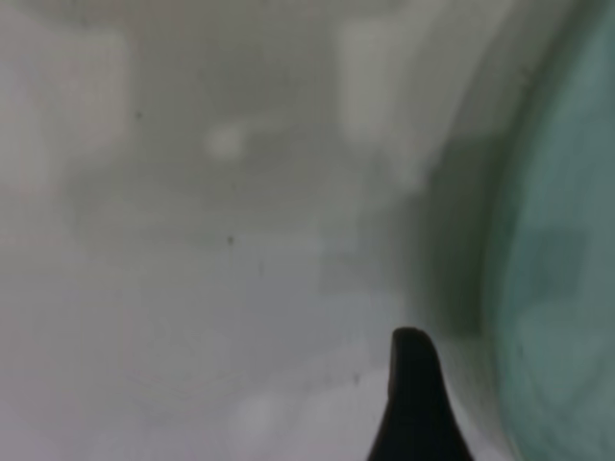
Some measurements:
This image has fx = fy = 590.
What distance is the spot at pixel (381,90) from the camera at? No need to be exact. Answer: 0.15 m
Length of the straight line joining the spot at pixel (225,173) and the spot at pixel (350,282)? No need to be exact. Answer: 0.05 m
Straight-line distance, the spot at pixel (381,90) to the spot at pixel (513,198)? No need to be exact. Answer: 0.05 m
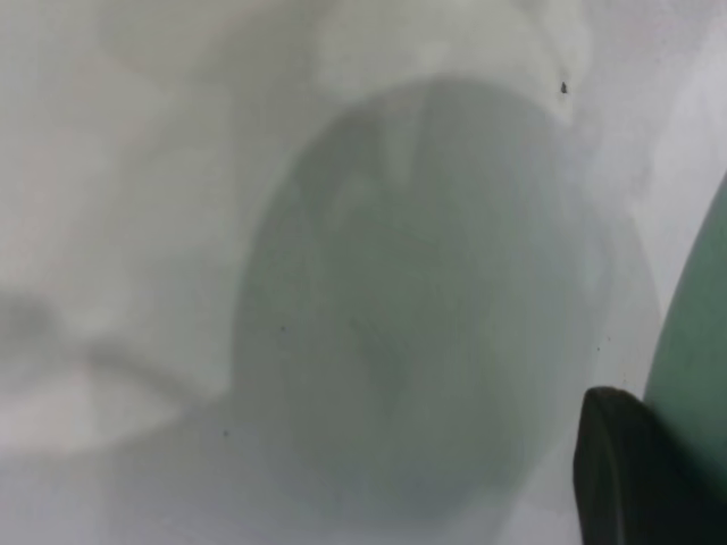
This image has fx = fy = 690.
What distance is the spot at pixel (625,402) from the camera at? No need to be exact. Answer: 0.12 m
Length of the straight line joining the spot at pixel (625,402) and the spot at pixel (61,120)? No need to be exact. Answer: 0.14 m
Straight-line distance, the spot at pixel (277,43) to the spot at pixel (442,76)? No need to be exact. Answer: 0.07 m
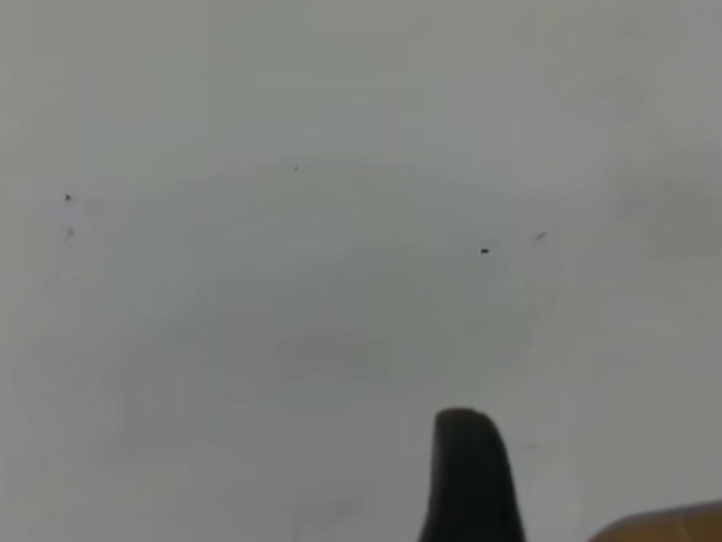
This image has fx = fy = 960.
What distance is the spot at pixel (196,267) from the camera at? No need to be exact. Answer: 0.47 m
Length of the straight line joining the spot at pixel (492,30) and the spot at pixel (610,33)? No need to be exact. Answer: 0.06 m
Straight-line distance, the spot at pixel (244,335) to the spot at pixel (403,90)? No need to be exact. Answer: 0.16 m
